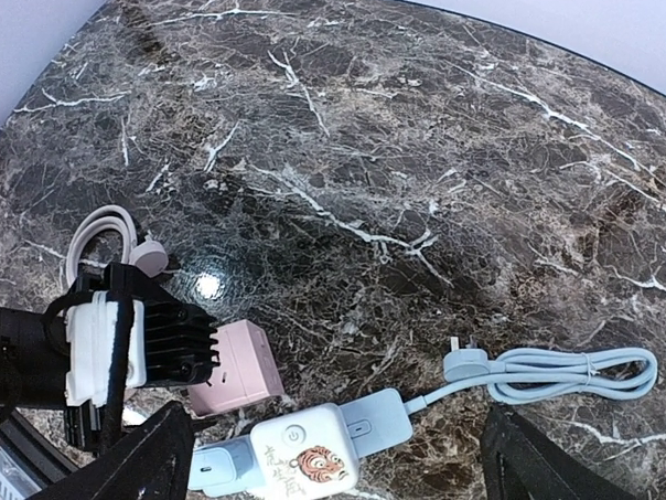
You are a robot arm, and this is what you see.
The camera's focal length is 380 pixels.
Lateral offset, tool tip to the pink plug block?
Left: 0.065 m.

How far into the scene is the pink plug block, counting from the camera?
Approx. 0.245 m.

